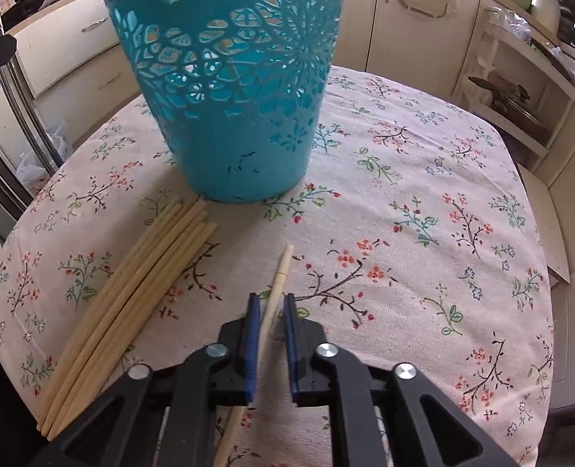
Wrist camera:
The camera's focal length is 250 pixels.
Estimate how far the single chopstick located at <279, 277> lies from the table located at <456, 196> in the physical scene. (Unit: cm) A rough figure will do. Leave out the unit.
16
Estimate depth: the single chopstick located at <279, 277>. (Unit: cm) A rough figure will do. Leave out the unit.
14
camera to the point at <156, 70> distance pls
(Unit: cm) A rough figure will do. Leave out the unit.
8
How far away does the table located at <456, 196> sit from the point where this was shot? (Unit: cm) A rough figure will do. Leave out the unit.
18
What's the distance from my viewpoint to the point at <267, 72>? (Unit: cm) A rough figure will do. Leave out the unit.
9
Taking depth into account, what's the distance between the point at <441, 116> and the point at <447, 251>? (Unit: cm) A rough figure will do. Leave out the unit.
21
